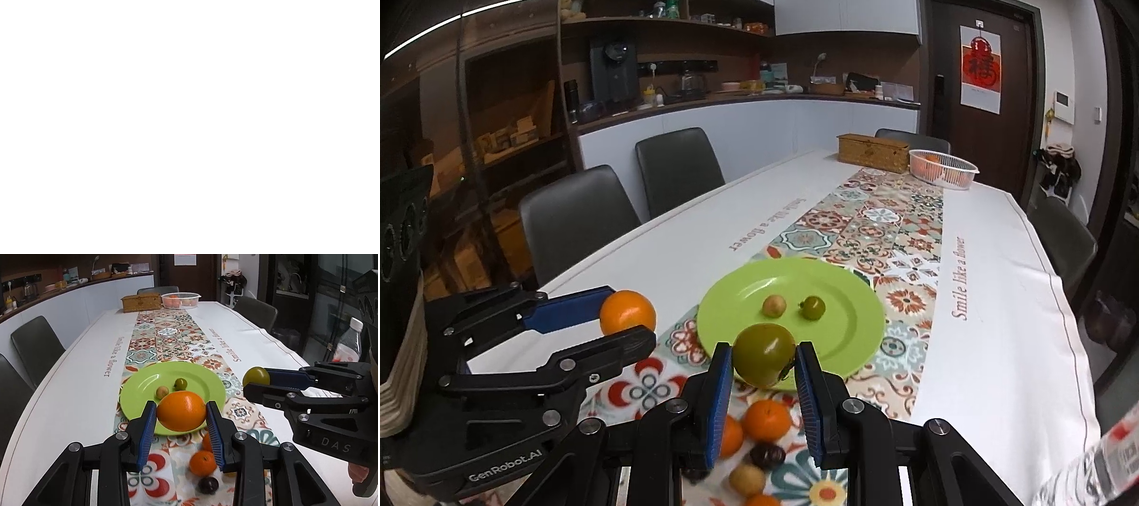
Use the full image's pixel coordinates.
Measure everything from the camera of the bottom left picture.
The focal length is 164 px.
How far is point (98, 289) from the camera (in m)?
1.66
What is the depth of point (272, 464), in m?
0.06
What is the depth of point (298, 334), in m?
1.94
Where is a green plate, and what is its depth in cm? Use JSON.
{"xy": [204, 381], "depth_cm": 36.7}
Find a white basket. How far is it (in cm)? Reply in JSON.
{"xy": [181, 300], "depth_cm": 95.7}
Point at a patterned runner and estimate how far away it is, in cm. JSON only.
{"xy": [175, 334], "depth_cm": 63.3}
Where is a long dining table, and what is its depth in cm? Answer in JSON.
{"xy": [58, 369], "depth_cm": 44.7}
